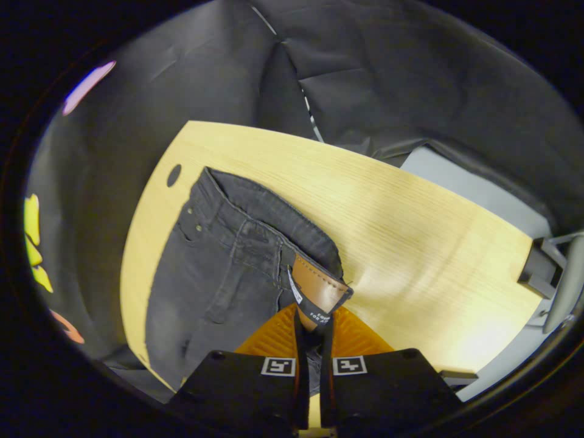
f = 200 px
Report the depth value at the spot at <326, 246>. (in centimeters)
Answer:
About 16.3 cm.
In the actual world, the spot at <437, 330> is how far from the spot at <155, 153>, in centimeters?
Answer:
Roughly 64.0 cm.
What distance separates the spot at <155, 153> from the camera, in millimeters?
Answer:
Roughly 388 mm.
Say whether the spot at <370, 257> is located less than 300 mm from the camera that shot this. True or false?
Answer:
true
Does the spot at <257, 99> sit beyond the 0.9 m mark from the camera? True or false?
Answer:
false
